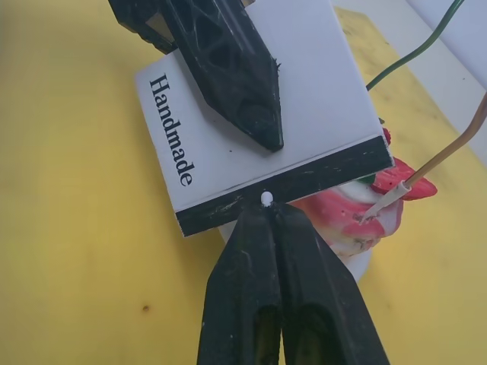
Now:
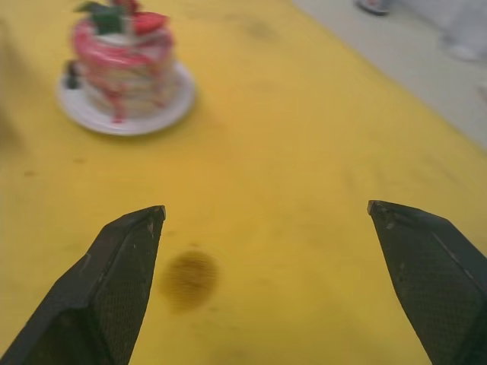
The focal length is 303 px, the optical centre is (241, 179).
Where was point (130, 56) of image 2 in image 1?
[363, 221]
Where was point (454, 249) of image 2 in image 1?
on the gripper
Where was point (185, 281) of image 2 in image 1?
out of view
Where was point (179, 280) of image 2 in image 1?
out of view
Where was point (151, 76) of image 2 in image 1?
[364, 243]
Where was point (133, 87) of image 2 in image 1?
[336, 249]
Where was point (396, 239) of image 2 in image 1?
on the gripper
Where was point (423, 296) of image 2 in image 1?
on the gripper
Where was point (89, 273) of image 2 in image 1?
on the gripper
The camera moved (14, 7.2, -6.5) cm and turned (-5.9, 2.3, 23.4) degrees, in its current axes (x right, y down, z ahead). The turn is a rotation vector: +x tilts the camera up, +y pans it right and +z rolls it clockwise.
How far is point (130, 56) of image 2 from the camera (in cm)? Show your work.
Match in image 1: (363, 221)
Lens distortion: small
Corrected for the turn = (363, 221) rotated by (5.9, -2.3, -23.4) degrees = (350, 142)
Disparity in x = 350 − 130 = 220 px
Pixels from centre = 350 − 241 = 109 px
Depth = (focal length × move right − pixels from centre × move ahead) ÷ disparity = (303 × 14 − 109 × (-6.5)) ÷ 220 = (4242 − (-708.5)) ÷ 220 = 4950.5 ÷ 220 = 22.5 cm
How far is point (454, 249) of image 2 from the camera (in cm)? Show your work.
Match in image 1: it moves with the camera, so can't triangulate
Estimated depth ≈ 6.6 cm
